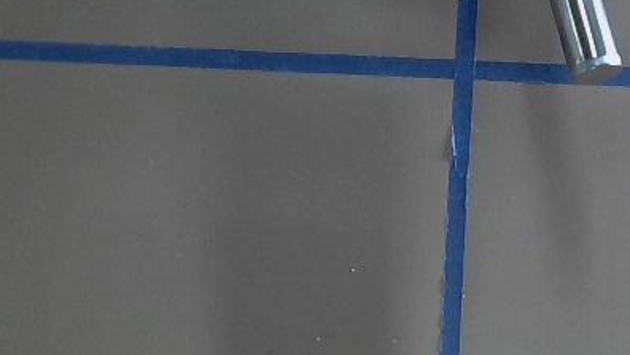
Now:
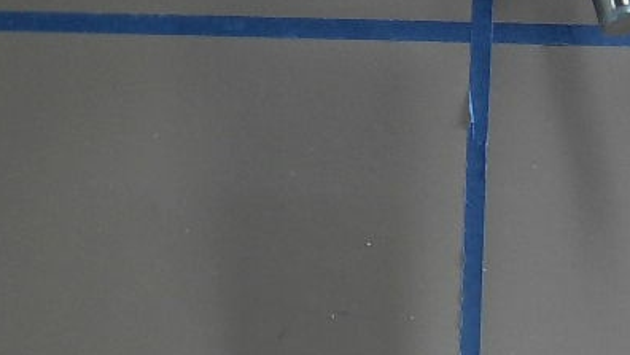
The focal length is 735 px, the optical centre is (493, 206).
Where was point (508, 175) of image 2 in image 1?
[488, 206]
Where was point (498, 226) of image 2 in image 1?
[478, 255]
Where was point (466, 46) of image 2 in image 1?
[450, 83]
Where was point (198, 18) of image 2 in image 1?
[194, 51]
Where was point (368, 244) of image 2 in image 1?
[353, 270]
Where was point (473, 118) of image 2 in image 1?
[455, 151]
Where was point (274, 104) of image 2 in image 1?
[265, 134]
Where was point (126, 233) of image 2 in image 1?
[120, 256]
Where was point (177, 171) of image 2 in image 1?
[171, 197]
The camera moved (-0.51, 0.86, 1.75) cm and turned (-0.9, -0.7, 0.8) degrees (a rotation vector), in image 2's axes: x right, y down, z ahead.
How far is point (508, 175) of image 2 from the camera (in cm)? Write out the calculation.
Match in image 1: (488, 206)
Lens distortion: small
Without the rotation = (488, 206) rotated by (0.9, 0.7, -0.8) degrees = (497, 194)
Parallax in y = 194 - 175 = 19 px
Pixels from centre = 194 - 206 = -12 px
Depth = (focal length * move down - pixels from centre * move ahead) / parallax = (735 * 0.86 - (-12) * 1.75) / 19 = (632.1 - (-21)) / 19 = 653.1 / 19 = 34.4 cm
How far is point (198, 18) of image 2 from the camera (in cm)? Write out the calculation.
Match in image 1: (194, 51)
Lens distortion: small
Without the rotation = (194, 51) rotated by (0.9, 0.7, -0.8) degrees = (201, 44)
Parallax in y = 44 - 18 = 26 px
Pixels from centre = 44 - 206 = -162 px
Depth = (focal length * move down - pixels from centre * move ahead) / parallax = (735 * 0.86 - (-162) * 1.75) / 26 = (632.1 - (-283.5)) / 26 = 915.6 / 26 = 35.2 cm
